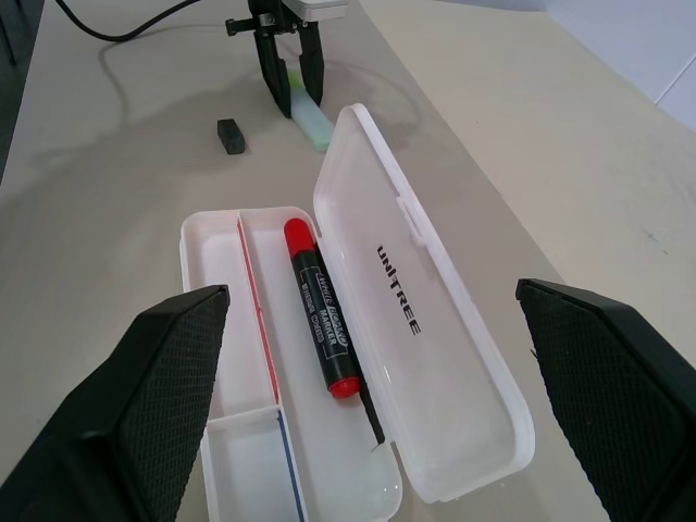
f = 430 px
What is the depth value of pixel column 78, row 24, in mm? 420 millimetres
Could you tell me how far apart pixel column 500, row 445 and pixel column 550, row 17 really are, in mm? 832 millimetres
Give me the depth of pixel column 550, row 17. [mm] 748 millimetres
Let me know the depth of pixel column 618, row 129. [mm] 531 millimetres
